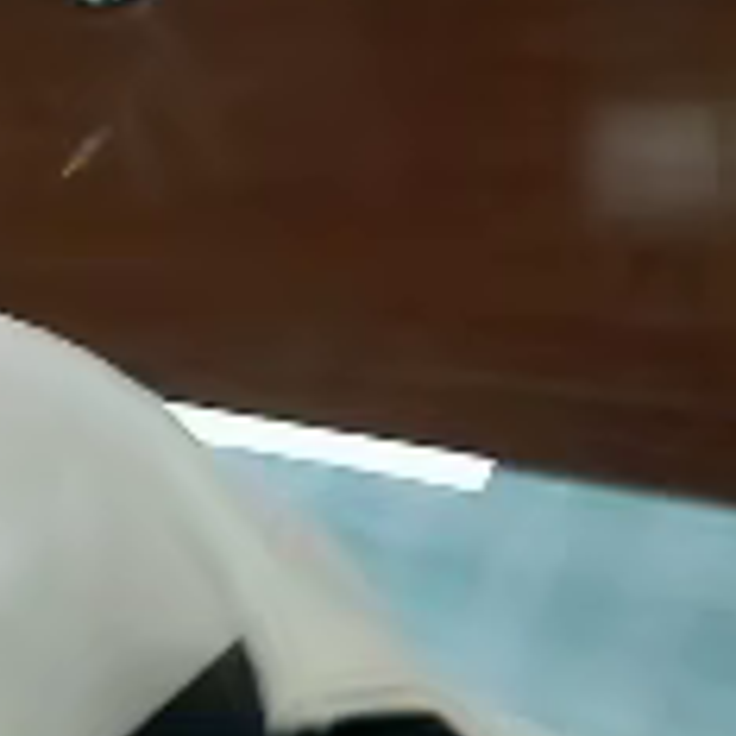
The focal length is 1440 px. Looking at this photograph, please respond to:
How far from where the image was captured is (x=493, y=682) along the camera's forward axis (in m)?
0.728

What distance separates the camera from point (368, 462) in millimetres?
839

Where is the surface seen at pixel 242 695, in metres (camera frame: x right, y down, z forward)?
(-0.015, 0.038, 0.167)

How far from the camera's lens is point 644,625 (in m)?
0.720

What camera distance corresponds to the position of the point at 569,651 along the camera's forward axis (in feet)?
2.376

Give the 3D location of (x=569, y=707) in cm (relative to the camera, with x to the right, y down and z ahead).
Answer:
(9.7, 16.5, 70.7)

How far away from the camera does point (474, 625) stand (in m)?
0.750

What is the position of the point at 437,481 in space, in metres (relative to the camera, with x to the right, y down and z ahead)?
(0.039, 0.064, 0.813)

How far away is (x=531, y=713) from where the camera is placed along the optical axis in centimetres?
71.2

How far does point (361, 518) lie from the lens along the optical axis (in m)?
0.815

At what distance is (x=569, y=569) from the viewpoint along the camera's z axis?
0.751 m

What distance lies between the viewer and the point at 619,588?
73.5 centimetres
